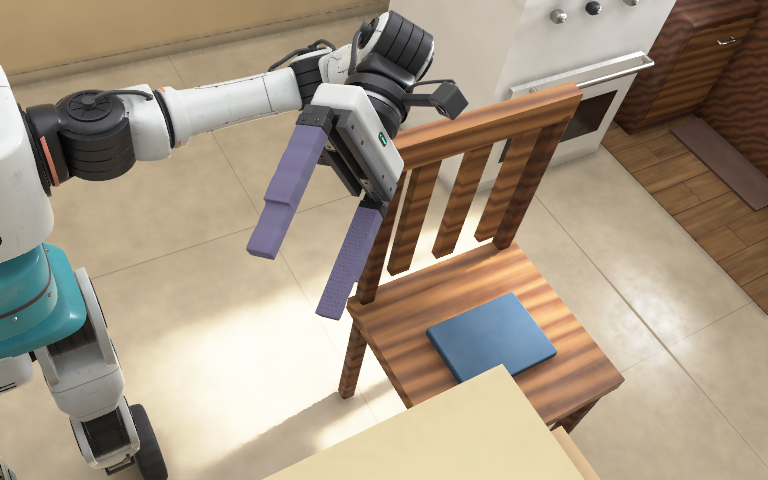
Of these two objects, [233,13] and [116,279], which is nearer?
[116,279]

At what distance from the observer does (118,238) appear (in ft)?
7.486

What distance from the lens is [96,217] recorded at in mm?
2320

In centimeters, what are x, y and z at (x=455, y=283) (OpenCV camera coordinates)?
(18.1, 11.0, 178.4)

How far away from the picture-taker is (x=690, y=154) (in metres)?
2.968

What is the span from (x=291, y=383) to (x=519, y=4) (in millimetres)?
1268

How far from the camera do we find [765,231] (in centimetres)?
274.6

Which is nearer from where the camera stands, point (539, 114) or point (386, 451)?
point (386, 451)

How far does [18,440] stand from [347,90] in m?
1.667

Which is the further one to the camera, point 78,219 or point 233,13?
point 233,13

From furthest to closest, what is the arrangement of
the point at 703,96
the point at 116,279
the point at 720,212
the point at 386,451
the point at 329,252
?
the point at 703,96 → the point at 720,212 → the point at 329,252 → the point at 116,279 → the point at 386,451

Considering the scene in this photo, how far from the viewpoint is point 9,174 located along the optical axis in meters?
0.760

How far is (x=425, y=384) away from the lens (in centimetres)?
159.4

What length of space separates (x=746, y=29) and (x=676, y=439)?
1671 mm

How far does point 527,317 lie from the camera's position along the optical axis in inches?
67.76

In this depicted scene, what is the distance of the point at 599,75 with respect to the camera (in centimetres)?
241.4

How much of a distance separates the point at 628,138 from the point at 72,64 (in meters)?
2.254

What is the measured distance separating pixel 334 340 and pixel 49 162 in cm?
142.0

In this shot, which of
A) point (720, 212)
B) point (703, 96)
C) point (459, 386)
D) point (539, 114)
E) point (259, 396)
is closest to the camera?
point (459, 386)

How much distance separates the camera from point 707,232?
106.07 inches

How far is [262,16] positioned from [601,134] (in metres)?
1.484

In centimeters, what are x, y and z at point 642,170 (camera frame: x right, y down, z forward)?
(105.1, -28.3, 286.0)

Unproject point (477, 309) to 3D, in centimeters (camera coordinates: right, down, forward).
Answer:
(22.8, 16.9, 171.4)
